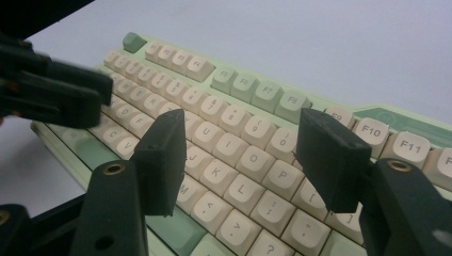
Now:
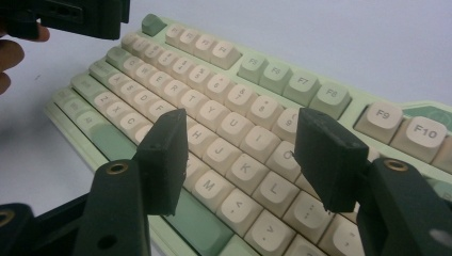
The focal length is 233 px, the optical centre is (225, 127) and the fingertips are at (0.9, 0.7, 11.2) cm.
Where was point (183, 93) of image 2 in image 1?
[161, 105]
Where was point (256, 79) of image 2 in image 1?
[227, 90]
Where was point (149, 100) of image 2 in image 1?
[130, 114]
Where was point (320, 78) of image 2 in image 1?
[282, 86]
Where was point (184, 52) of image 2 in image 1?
[163, 67]
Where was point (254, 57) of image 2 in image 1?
[224, 69]
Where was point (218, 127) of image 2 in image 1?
[192, 136]
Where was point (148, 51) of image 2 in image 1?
[129, 68]
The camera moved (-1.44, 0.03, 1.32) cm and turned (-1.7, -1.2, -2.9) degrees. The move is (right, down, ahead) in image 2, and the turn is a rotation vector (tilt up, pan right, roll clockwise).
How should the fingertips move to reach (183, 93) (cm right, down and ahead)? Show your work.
In image 1: (161, 105)
Lens distortion: small
With the camera's turn undone = (161, 105) rotated by (1.7, 1.2, 2.9) degrees = (167, 95)
Disparity in x = 167 - 183 = -16 px
Pixels from centre = 167 - 225 = -58 px
Depth = (focal length * move right - pixels from centre * move ahead) / disparity = (233 * (-1.44) - (-58) * 1.32) / (-16) = (-335.52 - (-76.56)) / (-16) = -258.96 / (-16) = 16.2 cm
Right of the camera = (x - centre x) * depth / focal length = (183 - 225) * 16.2 / 233 = -2.9 cm
Down from the camera = (y - centre y) * depth / focal length = (93 - 127) * 16.2 / 233 = -2.4 cm
From the fingertips = (right, down, depth) - fingertips = (-2.9, -2.4, 16.2) - (0.9, 0.7, 11.2) = (-3.8, -3.1, 5.0) cm
Between the fingers? no
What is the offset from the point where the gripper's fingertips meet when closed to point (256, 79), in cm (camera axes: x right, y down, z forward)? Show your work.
In image 1: (227, 90)
Lens distortion: small
With the camera's turn undone = (227, 90) rotated by (1.7, 1.2, 2.9) degrees = (234, 83)
Disparity in x = 234 - 256 = -22 px
Pixels from centre = 234 - 225 = 9 px
Depth = (focal length * move right - pixels from centre * move ahead) / disparity = (233 * (-1.44) - 9 * 1.32) / (-22) = (-335.52 - 11.88) / (-22) = -347.4 / (-22) = 15.8 cm
Right of the camera = (x - centre x) * depth / focal length = (256 - 225) * 15.8 / 233 = 2.1 cm
Down from the camera = (y - centre y) * depth / focal length = (79 - 127) * 15.8 / 233 = -3.3 cm
From the fingertips = (right, down, depth) - fingertips = (2.1, -3.3, 15.8) - (0.9, 0.7, 11.2) = (1.2, -4.0, 4.6) cm
Between the fingers? no
